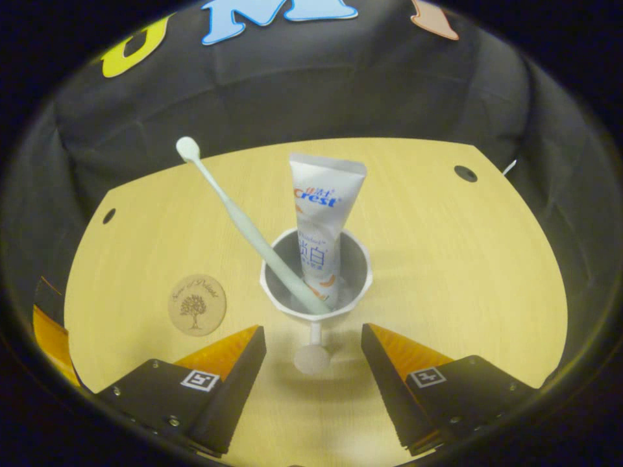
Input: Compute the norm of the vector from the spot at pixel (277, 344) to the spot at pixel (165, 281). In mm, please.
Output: ~181 mm
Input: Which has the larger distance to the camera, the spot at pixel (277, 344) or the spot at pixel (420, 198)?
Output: The spot at pixel (420, 198)
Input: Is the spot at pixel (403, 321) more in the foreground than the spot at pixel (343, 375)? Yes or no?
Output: No
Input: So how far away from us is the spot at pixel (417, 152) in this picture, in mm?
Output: ~398 mm
